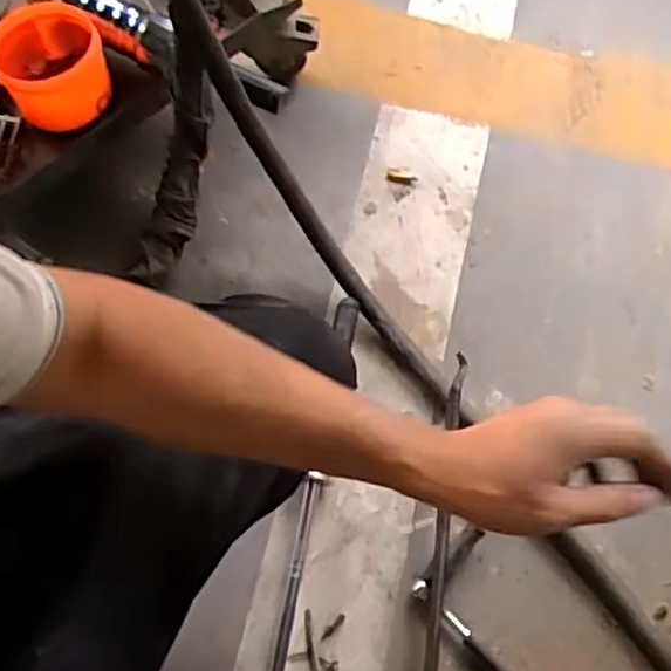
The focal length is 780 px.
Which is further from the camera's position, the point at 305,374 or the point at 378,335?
the point at 378,335

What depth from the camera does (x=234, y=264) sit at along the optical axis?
3.043 feet

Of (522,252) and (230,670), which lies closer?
(230,670)

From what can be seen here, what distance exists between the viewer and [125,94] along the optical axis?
2.773ft

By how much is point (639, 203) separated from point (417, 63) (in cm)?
34.4

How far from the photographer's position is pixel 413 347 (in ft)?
2.904

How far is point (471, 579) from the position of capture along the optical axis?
2.708 feet

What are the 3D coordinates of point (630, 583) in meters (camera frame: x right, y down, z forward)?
(0.317, 0.267, 0.835)

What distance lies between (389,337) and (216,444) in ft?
1.539

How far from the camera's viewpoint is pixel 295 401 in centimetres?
43.6

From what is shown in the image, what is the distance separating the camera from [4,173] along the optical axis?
796mm

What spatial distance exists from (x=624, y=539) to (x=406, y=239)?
424 millimetres

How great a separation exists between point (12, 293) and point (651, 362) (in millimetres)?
789

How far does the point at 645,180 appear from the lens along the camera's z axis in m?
1.016

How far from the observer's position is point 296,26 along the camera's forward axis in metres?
0.928

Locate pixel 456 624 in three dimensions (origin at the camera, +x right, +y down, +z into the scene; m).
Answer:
(0.124, 0.298, 0.799)

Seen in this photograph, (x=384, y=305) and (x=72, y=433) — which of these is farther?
(x=384, y=305)

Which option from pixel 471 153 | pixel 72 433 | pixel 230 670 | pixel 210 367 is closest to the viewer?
pixel 210 367

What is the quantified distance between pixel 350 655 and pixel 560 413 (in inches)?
18.61

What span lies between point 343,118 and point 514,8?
30.7cm

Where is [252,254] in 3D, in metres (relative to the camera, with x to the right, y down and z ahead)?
(-0.100, -0.097, 0.931)

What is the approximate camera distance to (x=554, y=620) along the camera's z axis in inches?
32.74

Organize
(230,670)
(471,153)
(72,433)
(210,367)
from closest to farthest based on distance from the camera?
1. (210,367)
2. (72,433)
3. (230,670)
4. (471,153)
